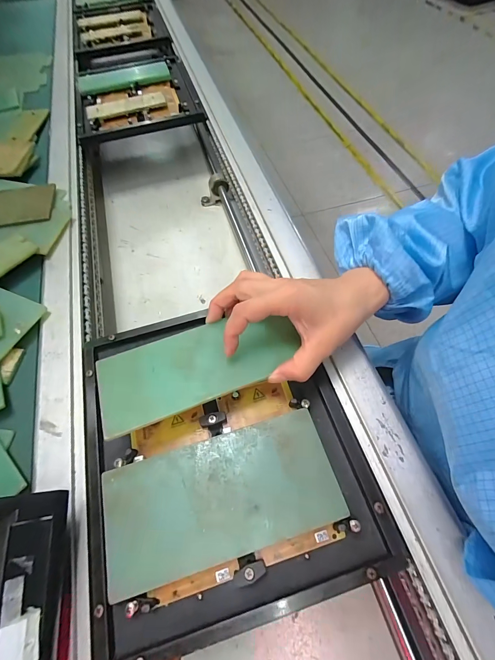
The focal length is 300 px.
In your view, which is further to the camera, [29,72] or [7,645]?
[29,72]

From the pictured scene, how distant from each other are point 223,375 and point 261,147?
1.576 meters

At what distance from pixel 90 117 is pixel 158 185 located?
0.153 meters

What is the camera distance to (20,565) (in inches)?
7.58

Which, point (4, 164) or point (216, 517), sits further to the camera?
point (4, 164)

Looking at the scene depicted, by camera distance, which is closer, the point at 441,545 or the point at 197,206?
the point at 441,545

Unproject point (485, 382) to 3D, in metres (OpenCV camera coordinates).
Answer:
(0.144, 0.032, 0.182)

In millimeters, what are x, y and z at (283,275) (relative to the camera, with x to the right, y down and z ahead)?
(45, -69, 380)

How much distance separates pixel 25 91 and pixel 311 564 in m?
0.894

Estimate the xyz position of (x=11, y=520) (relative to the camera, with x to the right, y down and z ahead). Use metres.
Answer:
(-0.156, 0.126, 0.199)

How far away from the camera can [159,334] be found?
0.336 m

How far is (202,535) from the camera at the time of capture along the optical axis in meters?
0.232

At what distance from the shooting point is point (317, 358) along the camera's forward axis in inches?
10.08

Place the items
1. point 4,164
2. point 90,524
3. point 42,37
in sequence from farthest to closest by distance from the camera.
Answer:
1. point 42,37
2. point 4,164
3. point 90,524

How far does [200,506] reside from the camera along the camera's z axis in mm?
242

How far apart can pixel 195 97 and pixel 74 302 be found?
0.473m

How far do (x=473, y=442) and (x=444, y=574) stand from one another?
0.116 m

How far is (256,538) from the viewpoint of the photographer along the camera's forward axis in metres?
0.231

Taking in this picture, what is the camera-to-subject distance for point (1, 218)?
40.4cm

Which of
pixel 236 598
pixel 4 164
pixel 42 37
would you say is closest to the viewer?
pixel 236 598

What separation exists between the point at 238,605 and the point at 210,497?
74 millimetres

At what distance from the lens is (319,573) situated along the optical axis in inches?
9.06

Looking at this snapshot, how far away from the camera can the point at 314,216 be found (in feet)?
4.682
